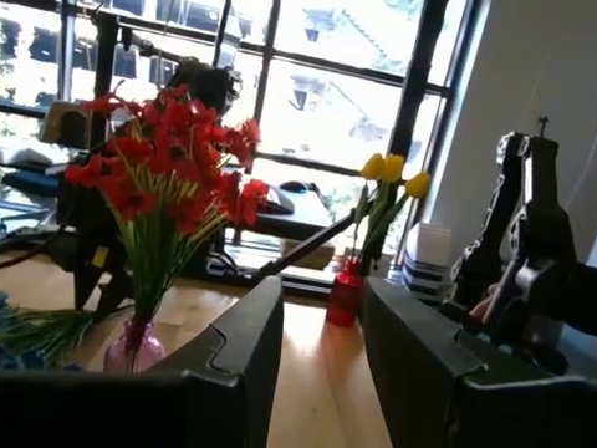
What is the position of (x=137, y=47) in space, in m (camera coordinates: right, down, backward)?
(-0.462, -0.504, -1.137)

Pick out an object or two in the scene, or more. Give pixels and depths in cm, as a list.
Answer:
- small red vase (347, 293): 75.8 cm

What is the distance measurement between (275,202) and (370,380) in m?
0.758

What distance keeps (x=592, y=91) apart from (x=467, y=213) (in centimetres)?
113.8

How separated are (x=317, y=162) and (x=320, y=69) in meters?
0.682

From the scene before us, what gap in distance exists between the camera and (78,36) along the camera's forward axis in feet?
9.108

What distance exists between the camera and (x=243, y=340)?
7.0cm

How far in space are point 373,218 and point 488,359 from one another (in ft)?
2.235

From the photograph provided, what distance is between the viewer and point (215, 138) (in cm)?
34.8

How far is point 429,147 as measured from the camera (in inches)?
127.44

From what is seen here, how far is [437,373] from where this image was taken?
0.065 metres

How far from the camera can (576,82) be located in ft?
9.220

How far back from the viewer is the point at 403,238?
3.435 metres

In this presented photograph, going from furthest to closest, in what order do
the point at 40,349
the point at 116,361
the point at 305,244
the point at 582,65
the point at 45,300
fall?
1. the point at 582,65
2. the point at 305,244
3. the point at 45,300
4. the point at 40,349
5. the point at 116,361

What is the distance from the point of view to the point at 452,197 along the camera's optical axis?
10.288 ft

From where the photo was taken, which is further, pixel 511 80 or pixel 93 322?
pixel 511 80

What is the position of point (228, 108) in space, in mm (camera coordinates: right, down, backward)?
(-124, -202, -704)

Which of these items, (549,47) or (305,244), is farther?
(549,47)
